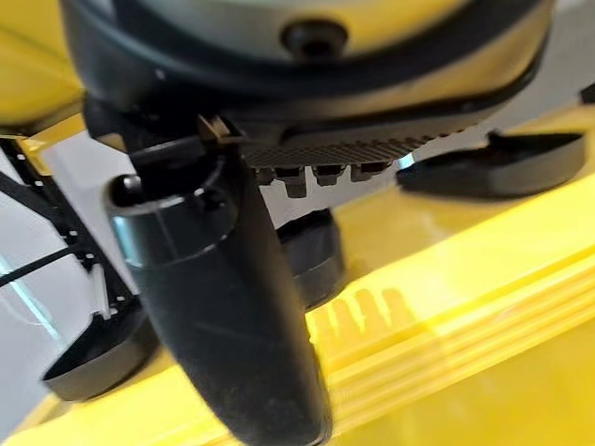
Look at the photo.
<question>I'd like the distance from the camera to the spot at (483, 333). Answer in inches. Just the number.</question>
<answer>7.0</answer>
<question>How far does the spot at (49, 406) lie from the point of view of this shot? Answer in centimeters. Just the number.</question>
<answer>33.2</answer>
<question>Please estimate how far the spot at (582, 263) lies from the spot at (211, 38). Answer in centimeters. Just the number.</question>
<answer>26.7</answer>
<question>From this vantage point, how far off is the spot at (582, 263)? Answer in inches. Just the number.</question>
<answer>7.7</answer>
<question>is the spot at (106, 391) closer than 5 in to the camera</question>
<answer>nope</answer>
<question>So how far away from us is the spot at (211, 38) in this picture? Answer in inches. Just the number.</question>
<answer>1.8</answer>
